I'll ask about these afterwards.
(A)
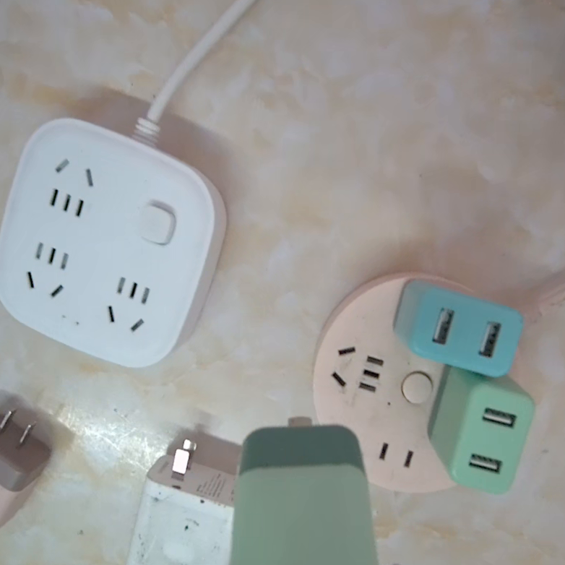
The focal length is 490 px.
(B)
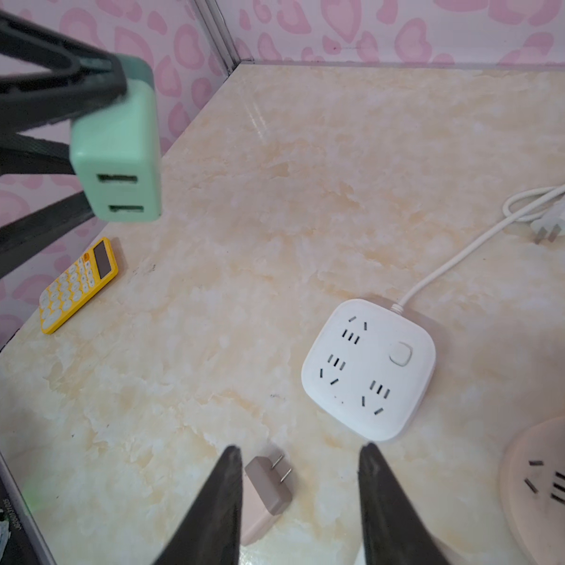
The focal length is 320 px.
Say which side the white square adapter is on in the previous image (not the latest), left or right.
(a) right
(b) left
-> b
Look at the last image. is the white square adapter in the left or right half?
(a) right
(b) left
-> a
